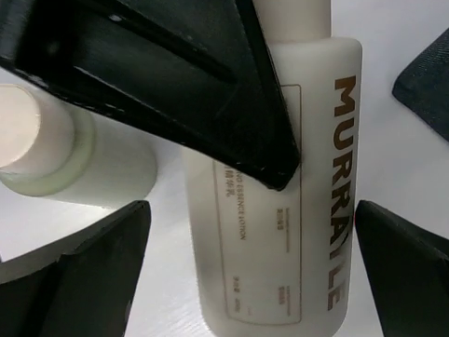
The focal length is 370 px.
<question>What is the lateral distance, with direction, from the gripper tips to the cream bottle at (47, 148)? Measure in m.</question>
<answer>0.110m left</answer>
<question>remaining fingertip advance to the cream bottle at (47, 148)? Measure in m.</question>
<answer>0.051m</answer>
